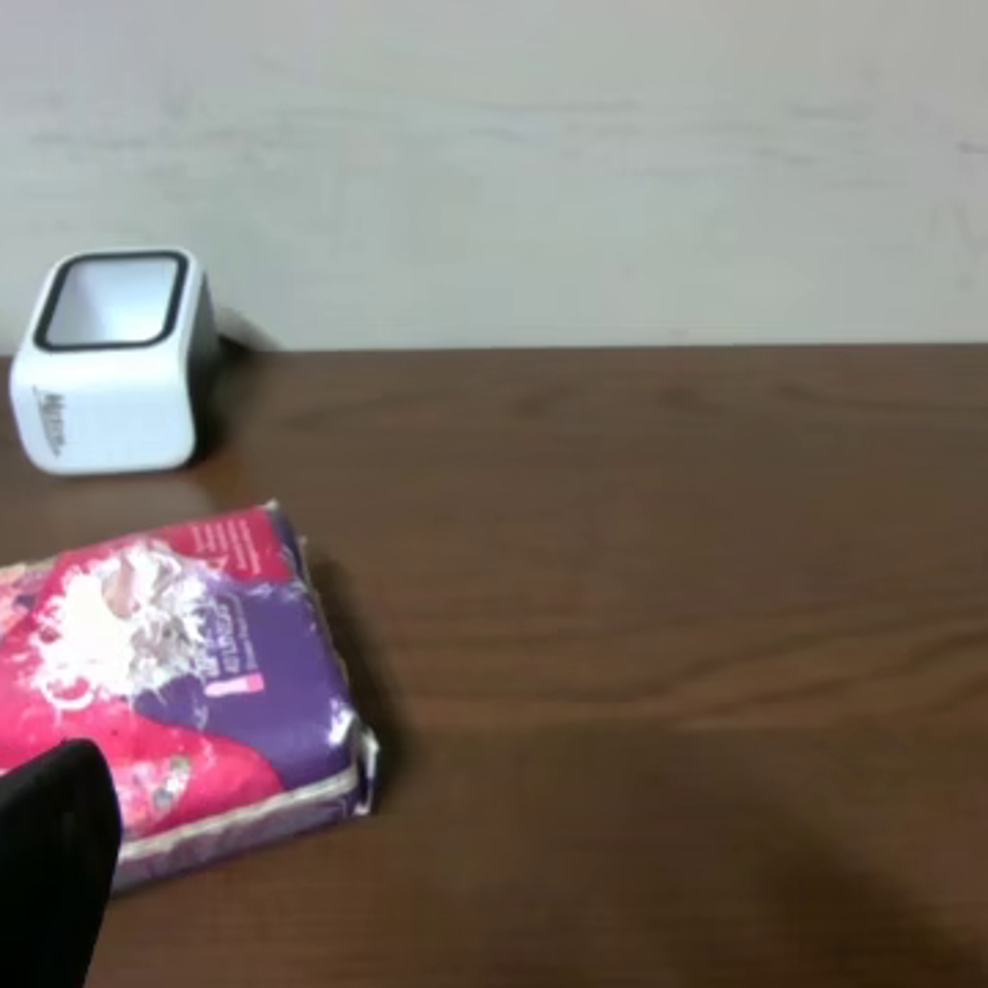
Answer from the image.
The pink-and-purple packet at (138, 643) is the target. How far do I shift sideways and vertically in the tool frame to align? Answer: Left by 12.5 cm and down by 8.2 cm.
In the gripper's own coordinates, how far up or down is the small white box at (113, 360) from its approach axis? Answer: Down by 5.5 cm.
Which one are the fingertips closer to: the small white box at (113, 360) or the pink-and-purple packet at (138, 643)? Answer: The pink-and-purple packet.
